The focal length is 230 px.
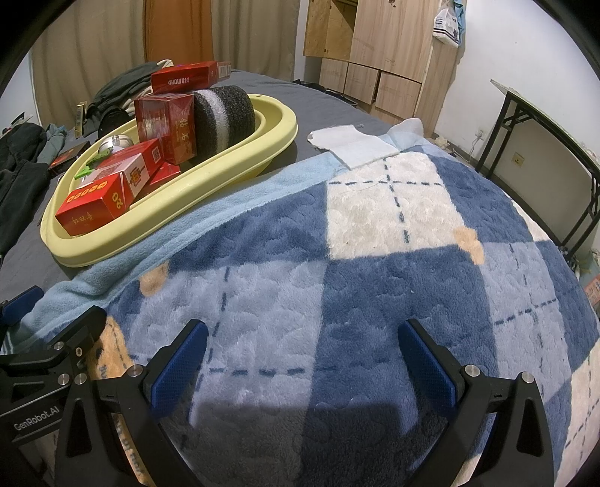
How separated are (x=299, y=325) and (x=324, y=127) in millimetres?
231

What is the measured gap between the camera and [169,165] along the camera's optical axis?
164mm

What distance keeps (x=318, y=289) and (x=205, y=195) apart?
0.092m

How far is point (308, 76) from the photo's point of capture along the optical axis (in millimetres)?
1732

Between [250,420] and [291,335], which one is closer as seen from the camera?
[250,420]

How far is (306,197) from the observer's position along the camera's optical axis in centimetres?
16.7

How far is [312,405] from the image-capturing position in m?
0.090

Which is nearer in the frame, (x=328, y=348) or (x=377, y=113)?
(x=328, y=348)

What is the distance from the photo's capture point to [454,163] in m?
0.209

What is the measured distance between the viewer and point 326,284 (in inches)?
5.01

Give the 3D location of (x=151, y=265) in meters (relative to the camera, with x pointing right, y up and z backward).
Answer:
(-0.095, -0.008, -0.122)

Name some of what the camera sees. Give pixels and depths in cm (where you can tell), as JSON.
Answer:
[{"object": "white cloth", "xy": [352, 146], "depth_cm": 21.6}, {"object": "pale yellow basin", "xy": [233, 157], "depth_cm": 14.3}, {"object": "dark foam roll", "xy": [224, 112], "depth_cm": 15.8}, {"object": "wooden wardrobe", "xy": [379, 56]}, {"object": "blue checked blanket", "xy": [375, 262], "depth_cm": 13.6}, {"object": "black-legged table", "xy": [552, 125]}]

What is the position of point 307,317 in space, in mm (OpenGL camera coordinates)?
(2, -33, -116)

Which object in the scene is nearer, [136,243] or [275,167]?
[136,243]

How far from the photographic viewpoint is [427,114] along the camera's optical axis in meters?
1.291

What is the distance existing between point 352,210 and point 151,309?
0.483 ft

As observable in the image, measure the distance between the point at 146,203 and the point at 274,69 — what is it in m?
2.052

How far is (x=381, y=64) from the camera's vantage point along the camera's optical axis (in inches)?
46.21
